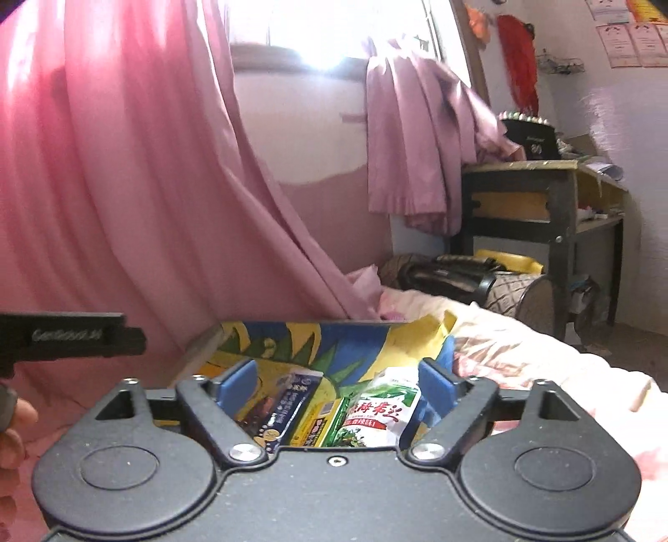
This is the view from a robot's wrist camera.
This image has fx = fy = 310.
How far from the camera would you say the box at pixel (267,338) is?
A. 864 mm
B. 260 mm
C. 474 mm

C.

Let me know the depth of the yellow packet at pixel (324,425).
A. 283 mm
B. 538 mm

A.

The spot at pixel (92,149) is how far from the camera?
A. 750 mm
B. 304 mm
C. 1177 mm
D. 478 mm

B.

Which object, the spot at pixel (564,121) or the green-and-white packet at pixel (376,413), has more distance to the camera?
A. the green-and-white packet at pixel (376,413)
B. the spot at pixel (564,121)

B.

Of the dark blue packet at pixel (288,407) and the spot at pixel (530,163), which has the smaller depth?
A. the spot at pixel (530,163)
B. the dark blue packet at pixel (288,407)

B.

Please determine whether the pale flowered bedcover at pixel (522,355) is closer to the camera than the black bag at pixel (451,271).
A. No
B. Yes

B.

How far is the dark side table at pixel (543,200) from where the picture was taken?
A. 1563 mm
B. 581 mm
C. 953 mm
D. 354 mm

B.

